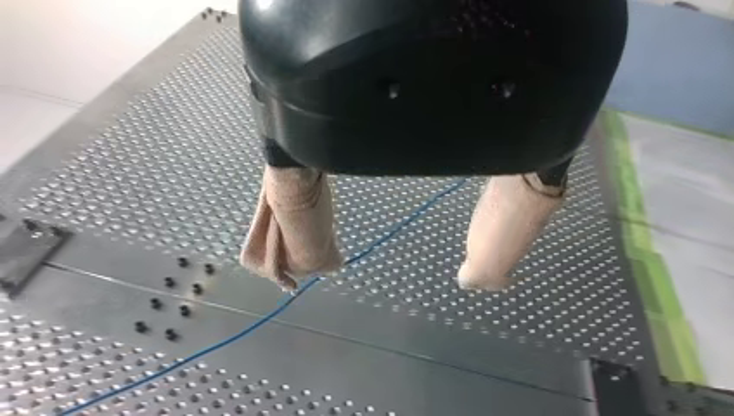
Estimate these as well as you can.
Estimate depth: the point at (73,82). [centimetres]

Roughly 198.9 cm from the viewpoint.

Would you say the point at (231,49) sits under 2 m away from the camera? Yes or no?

Yes

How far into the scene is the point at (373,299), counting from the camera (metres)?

About 0.579 m from the camera.

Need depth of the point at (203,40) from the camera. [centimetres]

It's roughly 98.2 cm from the lens.

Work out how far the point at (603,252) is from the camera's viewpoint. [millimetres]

About 706 mm.

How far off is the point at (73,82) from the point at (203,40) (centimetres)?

They're about 130.9 cm apart.

